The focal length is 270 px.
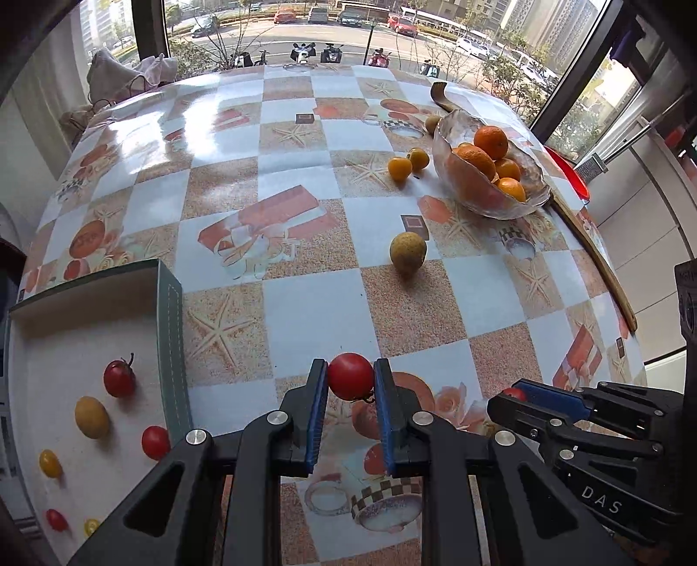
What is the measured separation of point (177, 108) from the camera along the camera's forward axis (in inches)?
9.33

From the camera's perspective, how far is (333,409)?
0.484 feet

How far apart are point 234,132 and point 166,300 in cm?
20.0

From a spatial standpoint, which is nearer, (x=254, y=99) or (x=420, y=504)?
(x=420, y=504)

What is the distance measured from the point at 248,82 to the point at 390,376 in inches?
15.91

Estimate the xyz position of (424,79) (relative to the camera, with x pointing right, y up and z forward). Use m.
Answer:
(0.124, 0.372, 0.335)

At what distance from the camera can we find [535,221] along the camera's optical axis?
244 millimetres

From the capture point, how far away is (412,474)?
2.60 inches

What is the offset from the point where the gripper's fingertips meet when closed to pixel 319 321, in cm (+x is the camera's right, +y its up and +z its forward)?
(-1.9, 2.0, 3.6)

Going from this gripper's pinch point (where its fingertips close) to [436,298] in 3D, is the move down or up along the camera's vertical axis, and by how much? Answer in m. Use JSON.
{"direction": "up", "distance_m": 0.034}

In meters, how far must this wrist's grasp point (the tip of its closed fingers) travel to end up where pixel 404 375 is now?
0.05

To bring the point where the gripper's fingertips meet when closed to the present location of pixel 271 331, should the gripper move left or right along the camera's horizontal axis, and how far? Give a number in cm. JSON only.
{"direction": "left", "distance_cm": 4.9}

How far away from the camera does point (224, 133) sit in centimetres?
22.2

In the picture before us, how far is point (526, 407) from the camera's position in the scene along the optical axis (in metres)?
0.11

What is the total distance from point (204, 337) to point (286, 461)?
114 mm

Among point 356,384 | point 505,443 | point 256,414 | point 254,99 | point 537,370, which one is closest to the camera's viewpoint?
point 505,443

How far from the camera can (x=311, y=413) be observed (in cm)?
8.4

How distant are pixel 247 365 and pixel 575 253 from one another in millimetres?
364

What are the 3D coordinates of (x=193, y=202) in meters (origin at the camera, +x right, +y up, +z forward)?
(-0.132, 0.079, 0.186)

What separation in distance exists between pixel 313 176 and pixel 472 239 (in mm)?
148

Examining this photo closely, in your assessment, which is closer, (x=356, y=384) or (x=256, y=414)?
(x=356, y=384)

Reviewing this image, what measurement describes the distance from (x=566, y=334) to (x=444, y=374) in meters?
0.15

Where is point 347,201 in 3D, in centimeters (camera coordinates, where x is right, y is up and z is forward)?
(-0.3, 7.7, 20.6)

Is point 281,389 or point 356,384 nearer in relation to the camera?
point 356,384

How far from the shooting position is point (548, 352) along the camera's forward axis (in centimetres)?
18.4

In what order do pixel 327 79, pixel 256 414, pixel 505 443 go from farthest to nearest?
pixel 327 79, pixel 256 414, pixel 505 443

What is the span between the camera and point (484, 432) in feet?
0.50
